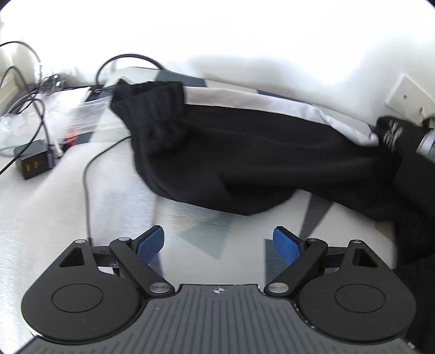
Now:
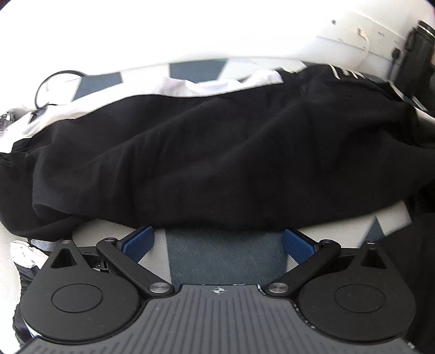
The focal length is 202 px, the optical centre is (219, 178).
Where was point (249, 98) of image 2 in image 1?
[333, 163]
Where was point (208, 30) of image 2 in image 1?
[299, 72]
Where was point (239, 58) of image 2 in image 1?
[315, 105]
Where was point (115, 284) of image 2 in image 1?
on the gripper
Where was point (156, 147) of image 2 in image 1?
[265, 193]
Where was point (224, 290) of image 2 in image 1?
on the gripper
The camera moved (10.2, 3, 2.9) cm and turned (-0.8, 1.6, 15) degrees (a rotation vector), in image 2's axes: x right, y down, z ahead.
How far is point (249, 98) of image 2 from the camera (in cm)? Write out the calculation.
Same point in image 1: (333, 163)
Lens distortion: too large to triangulate
Estimated depth ~ 21.8 cm
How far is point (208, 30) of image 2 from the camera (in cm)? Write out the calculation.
Same point in image 1: (299, 72)
Lens distortion: too large to triangulate
Estimated depth ~ 28.6 cm
